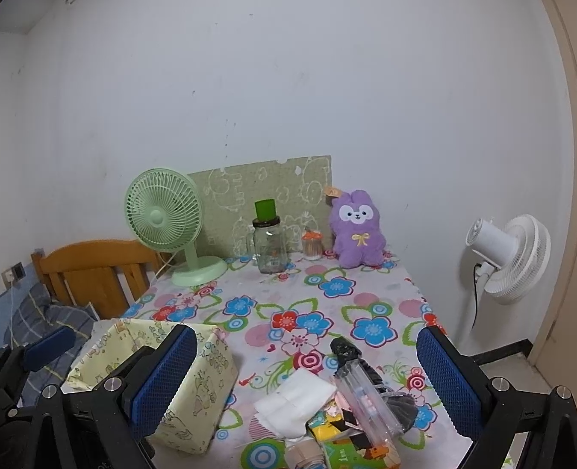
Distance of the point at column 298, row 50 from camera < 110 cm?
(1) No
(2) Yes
(2) Yes
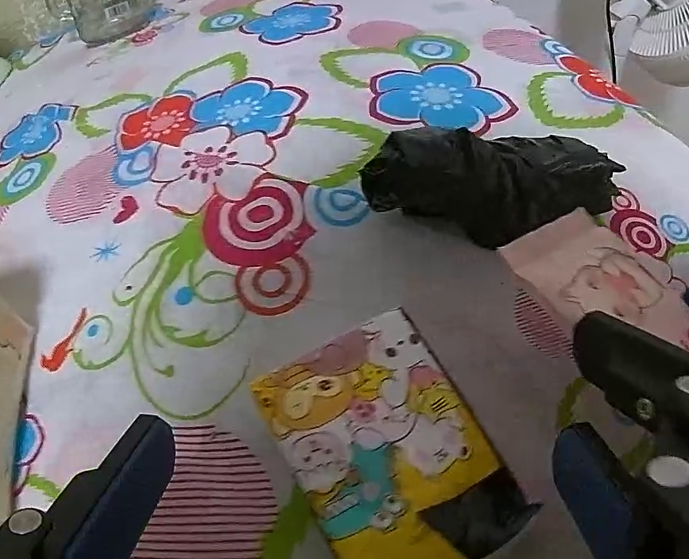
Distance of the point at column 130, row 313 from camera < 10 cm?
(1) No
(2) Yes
(1) No
